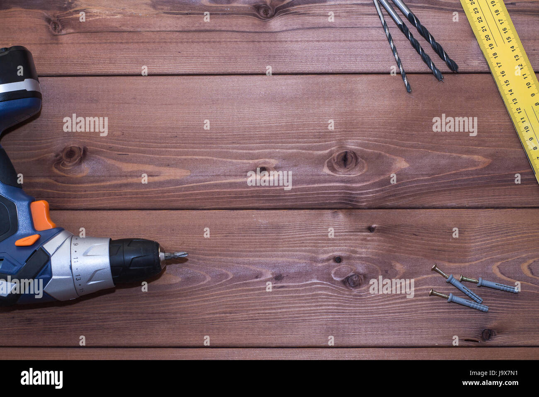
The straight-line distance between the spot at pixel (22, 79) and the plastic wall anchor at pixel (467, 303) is 18.6 inches.
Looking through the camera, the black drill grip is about 16.5 inches away.
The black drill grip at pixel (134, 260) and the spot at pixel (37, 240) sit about 3.5 inches from each other.
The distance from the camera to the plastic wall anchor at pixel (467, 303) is 18.4 inches.
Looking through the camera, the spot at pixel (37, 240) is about 16.7 inches away.
